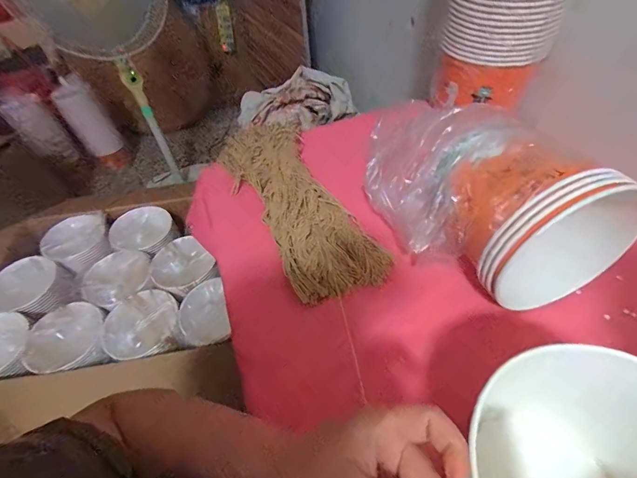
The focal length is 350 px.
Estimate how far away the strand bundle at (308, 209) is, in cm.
51.5
